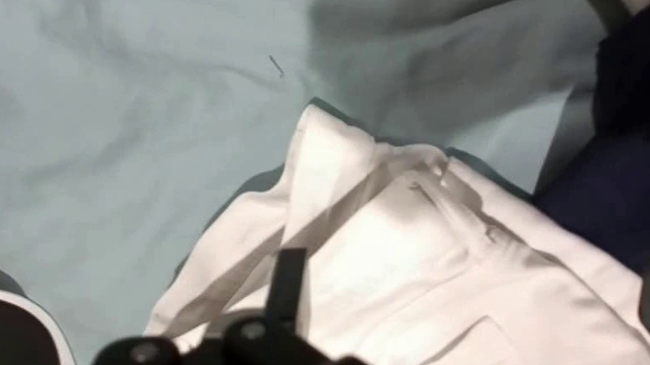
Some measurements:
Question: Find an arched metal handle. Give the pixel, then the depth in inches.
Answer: I can't spot any arched metal handle.

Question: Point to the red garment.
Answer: This image doesn't seem to have a red garment in it.

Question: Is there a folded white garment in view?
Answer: Yes.

